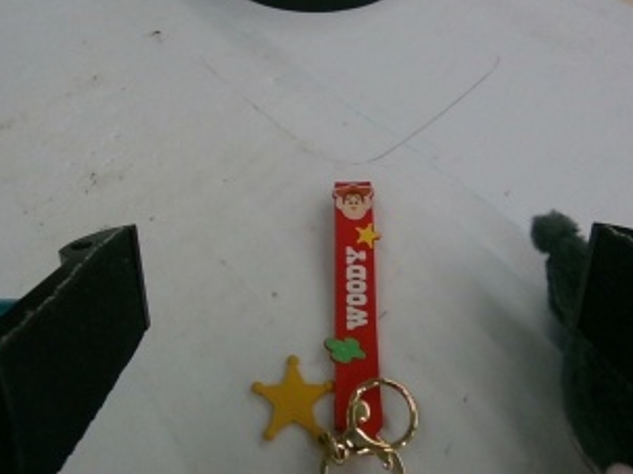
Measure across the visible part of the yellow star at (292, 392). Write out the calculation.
Actual size ≈ 2.3 cm
Edge pixels: (290, 356), (294, 422)
Size in pixels = √((294 - 290)² + (422 - 356)²) = 66 px
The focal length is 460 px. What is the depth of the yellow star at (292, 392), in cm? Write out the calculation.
Depth = focal length × actual size / size in pixels = 460 × 2.3 / 66 = 16.0 cm
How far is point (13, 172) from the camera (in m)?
0.223
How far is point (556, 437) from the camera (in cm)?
15.5
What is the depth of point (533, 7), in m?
0.295
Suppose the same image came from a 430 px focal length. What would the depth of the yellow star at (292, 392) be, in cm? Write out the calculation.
Depth = focal length × actual size / size in pixels = 430 × 2.3 / 66 = 15.0 cm
